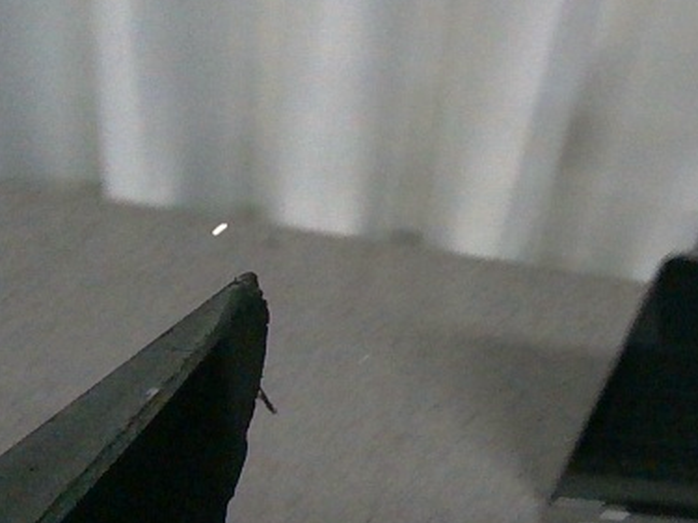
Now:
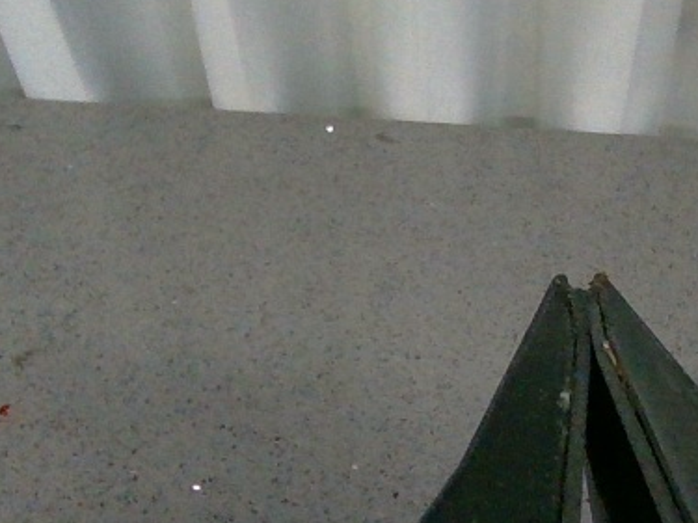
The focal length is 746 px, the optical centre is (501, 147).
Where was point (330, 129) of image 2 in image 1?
[220, 229]
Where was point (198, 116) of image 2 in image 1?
[88, 203]
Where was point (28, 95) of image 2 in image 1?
out of view
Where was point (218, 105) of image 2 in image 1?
[110, 194]
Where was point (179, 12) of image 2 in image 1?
[85, 101]
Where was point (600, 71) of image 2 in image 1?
[481, 202]
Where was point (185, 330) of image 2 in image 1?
hidden
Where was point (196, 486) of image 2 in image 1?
out of view
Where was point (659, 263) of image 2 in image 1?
[514, 390]
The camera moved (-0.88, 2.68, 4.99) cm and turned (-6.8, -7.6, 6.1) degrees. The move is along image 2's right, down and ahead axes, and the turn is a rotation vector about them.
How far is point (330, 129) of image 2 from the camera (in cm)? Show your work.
Match in image 1: (220, 229)
Lens distortion: small
Without the rotation = (220, 229) rotated by (6.8, 7.6, -6.1) degrees = (335, 162)
Shift in y = 162 - 129 = 33 px
Pixels from centre = 162 - 147 = 15 px
Depth = (focal length * move down - pixels from centre * move ahead) / shift = (746 * 2.68 - 15 * 4.99) / 33 = (1999.28 - 74.85) / 33 = 1924.43 / 33 = 58.3 cm
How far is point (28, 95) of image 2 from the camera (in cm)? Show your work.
Match in image 1: out of view, so can't triangulate
Depth: about 59.4 cm
